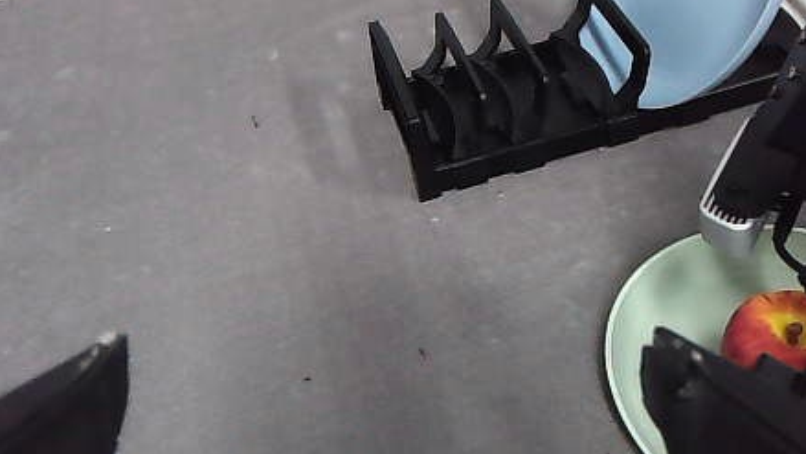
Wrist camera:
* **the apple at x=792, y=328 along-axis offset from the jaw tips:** 283 millimetres
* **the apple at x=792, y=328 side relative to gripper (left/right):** right
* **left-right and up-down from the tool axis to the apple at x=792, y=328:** right 218 millimetres, down 156 millimetres
